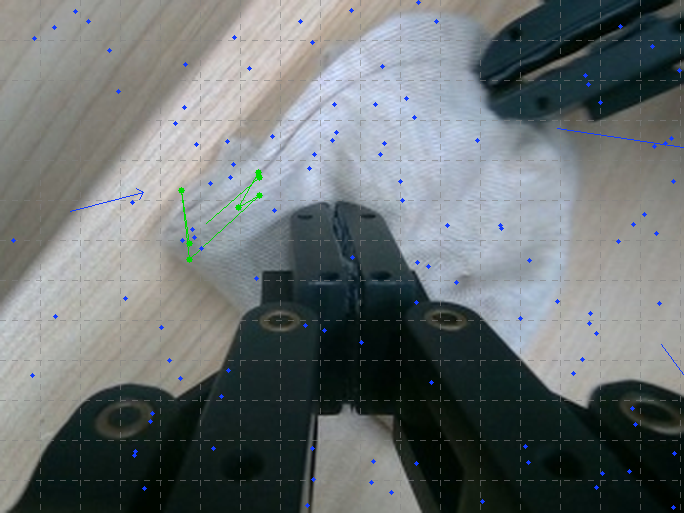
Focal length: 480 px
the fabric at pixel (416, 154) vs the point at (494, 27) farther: point at (494, 27)
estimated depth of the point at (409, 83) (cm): 10.2
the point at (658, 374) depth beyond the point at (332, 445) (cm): 3.6
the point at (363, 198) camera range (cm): 10.1
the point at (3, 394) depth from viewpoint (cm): 9.4
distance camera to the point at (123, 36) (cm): 10.9
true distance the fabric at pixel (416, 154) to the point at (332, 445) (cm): 7.1
